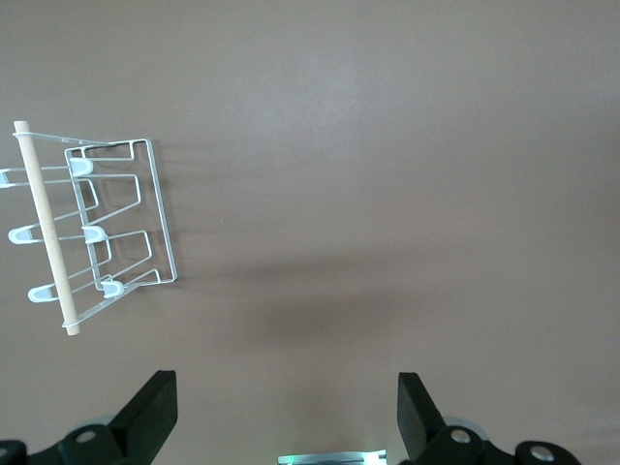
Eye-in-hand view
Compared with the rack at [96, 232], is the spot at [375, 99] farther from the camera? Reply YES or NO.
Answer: YES
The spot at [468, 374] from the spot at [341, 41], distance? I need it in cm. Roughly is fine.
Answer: Around 57 cm.
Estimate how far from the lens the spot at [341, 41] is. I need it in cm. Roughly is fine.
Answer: Looks like 54 cm.
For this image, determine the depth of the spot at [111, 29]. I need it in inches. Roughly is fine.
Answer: Roughly 21 in from the viewpoint.
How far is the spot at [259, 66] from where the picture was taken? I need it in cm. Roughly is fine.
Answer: Roughly 55 cm.
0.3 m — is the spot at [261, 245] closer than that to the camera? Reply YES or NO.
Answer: NO
